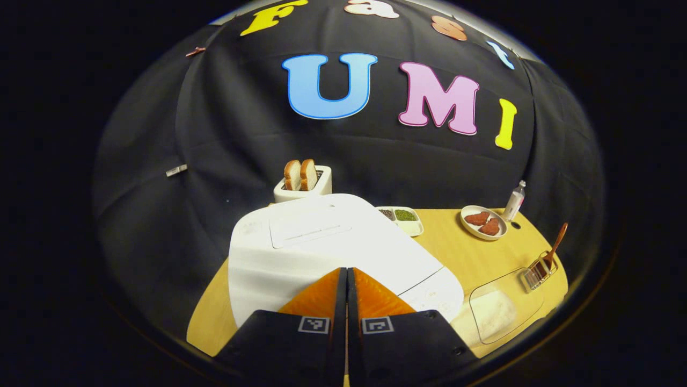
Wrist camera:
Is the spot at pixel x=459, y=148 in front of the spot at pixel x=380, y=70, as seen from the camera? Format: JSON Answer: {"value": false}
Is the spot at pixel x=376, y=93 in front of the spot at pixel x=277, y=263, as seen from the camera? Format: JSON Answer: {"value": false}
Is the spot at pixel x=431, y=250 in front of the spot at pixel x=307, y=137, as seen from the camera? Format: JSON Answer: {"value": true}
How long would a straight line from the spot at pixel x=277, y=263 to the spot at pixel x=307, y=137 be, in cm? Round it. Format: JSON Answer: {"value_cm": 50}
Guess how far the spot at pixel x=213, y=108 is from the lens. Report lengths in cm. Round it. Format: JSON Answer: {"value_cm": 44}
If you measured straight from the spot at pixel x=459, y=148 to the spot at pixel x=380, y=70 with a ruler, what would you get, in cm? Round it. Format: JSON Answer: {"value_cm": 45}
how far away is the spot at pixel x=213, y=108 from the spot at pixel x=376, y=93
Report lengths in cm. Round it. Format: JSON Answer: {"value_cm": 63}
